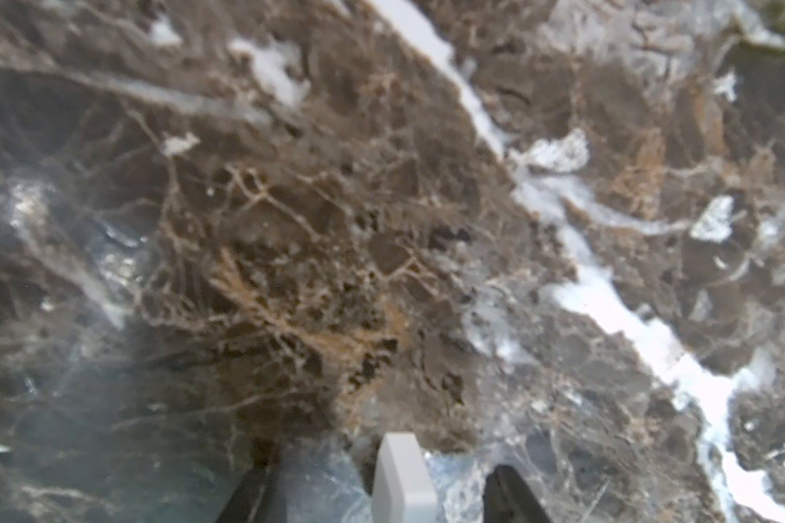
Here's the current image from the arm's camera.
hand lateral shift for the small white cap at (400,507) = Right: 0.004 m
